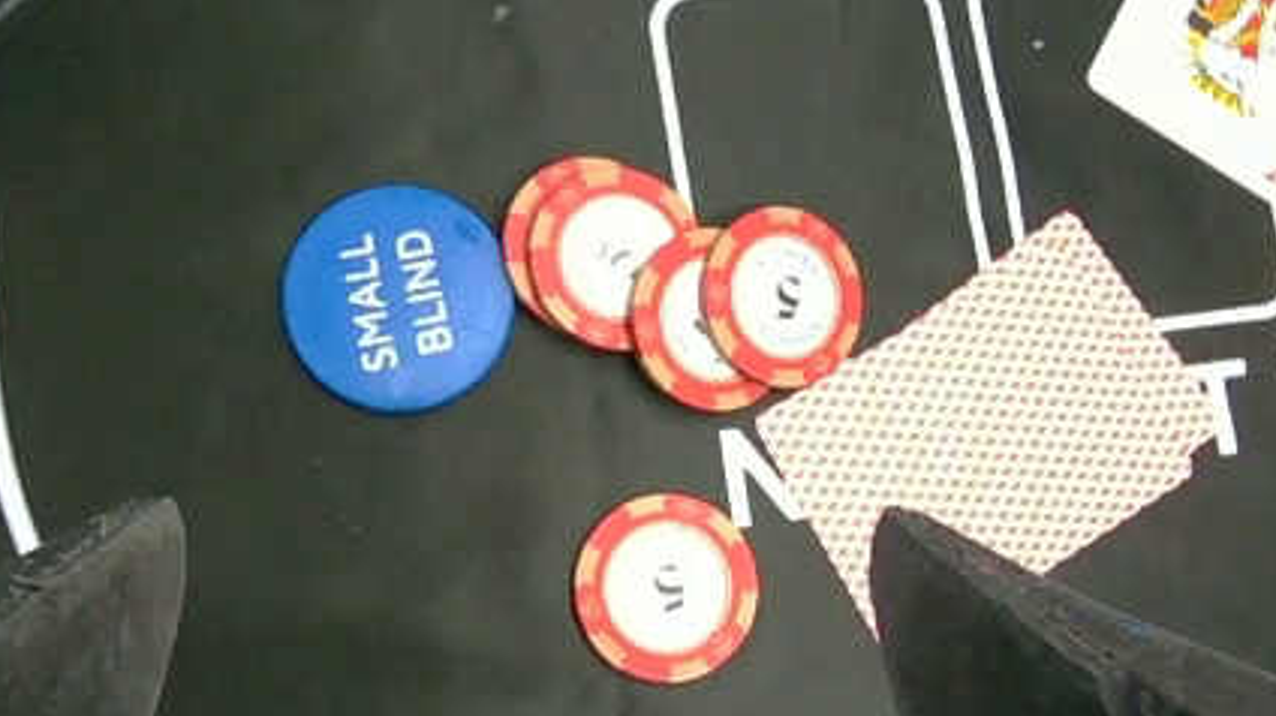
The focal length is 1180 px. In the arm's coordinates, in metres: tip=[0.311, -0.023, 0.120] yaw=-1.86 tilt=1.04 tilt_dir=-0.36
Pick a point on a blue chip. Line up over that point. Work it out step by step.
Blue chip: at (398, 305)
Spot straight below the gripper: (464, 556)
Error right in the picture ≈ -0.016 m
Error up in the picture ≈ 0.053 m
Picture right, in the arm's axes = (cos(yaw), sin(yaw)) = (cos(-1.86), sin(-1.86)) = (-0.285, -0.958)
Picture up, in the arm's axes = (-sin(yaw), cos(yaw)) = (0.958, -0.285)
Move = error right × picture right + error up × picture up = -0.016 × (-0.285, -0.958) + 0.053 × (0.958, -0.285) = (0.055, 0.000) m
New position = tip + move = (0.311, -0.023) + (0.055, 0.000) = (0.366, -0.023) m
Length of the move = √(0.055² + 0.000²) = 0.055 m
Lined up before moving (within 0.02 m)? 0.055 ≥ 0.02, so no
